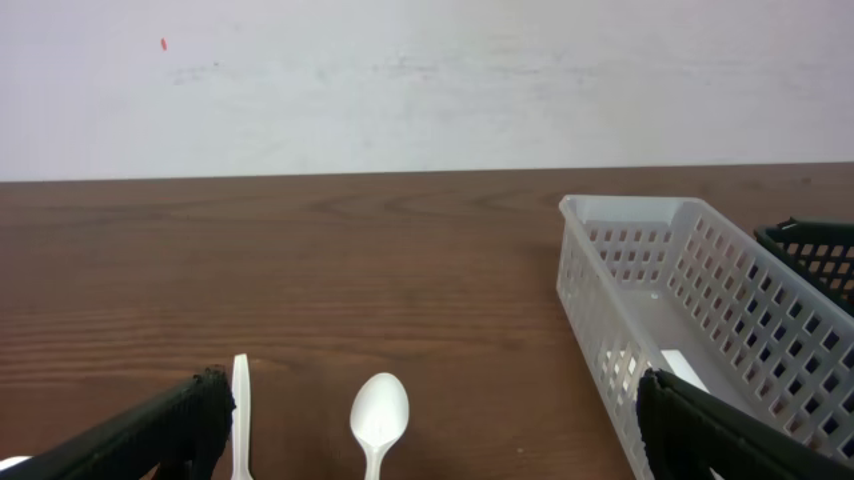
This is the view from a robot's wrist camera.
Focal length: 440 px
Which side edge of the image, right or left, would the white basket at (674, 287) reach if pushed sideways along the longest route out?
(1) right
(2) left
2
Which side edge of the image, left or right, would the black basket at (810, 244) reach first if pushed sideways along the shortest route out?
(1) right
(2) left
1
